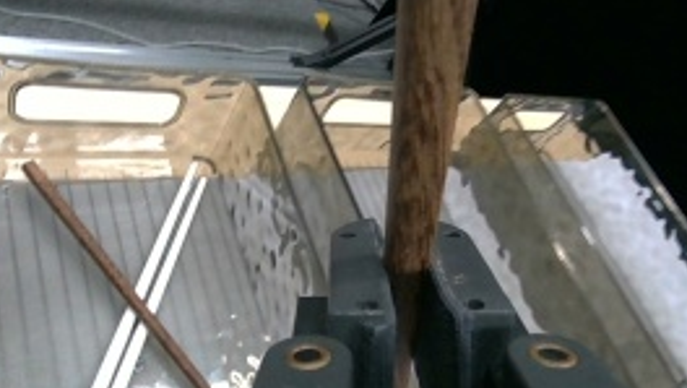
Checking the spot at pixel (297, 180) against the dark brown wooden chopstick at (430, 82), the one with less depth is the dark brown wooden chopstick at (430, 82).
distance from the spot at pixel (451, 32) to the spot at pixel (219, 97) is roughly 10.6 inches
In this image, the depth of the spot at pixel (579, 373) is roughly 2.5 inches.
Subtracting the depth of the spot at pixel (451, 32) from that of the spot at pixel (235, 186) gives 10.8 inches.
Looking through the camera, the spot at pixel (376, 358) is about 3.0 inches away.
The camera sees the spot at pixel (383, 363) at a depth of 3.0 inches.
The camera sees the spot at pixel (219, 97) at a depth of 12.7 inches.
